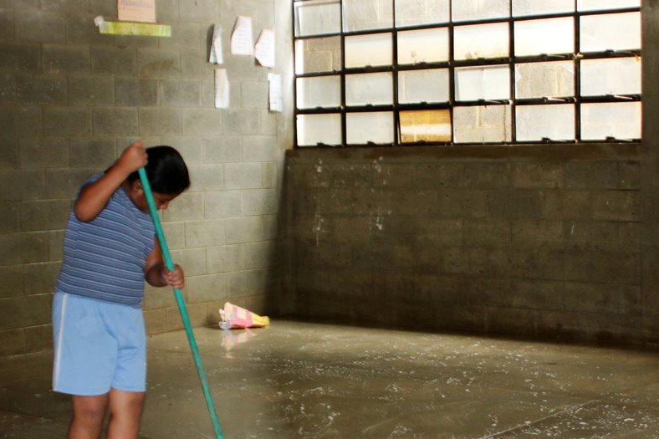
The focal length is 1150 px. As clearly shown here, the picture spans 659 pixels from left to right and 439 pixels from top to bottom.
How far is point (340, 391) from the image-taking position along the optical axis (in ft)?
20.5

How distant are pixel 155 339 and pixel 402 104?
2574 mm

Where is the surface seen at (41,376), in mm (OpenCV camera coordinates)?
(-1742, 951, 6913)

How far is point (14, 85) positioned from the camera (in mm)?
7593

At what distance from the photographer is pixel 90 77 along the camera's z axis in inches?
315

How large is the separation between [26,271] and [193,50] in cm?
215

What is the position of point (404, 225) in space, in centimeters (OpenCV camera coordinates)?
(57, 4, 872)

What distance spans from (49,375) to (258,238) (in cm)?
264

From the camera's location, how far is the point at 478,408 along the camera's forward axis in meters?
5.77

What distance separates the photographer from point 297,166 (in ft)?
30.7

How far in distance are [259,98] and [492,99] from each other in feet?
6.48

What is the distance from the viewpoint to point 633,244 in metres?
7.58

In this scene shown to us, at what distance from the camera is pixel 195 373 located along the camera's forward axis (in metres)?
6.91

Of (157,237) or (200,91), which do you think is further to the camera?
(200,91)

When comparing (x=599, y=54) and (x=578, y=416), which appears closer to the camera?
(x=578, y=416)

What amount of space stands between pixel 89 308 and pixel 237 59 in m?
5.37

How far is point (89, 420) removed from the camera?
12.9ft

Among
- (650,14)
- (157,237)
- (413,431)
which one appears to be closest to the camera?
(157,237)

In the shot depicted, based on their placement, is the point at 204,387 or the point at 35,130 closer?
the point at 204,387

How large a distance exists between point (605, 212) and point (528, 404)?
2.25m

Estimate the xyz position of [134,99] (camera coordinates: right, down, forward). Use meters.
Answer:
(-1.40, -0.86, 8.27)

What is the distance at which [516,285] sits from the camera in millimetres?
8145

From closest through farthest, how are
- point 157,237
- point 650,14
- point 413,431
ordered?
point 157,237 < point 413,431 < point 650,14
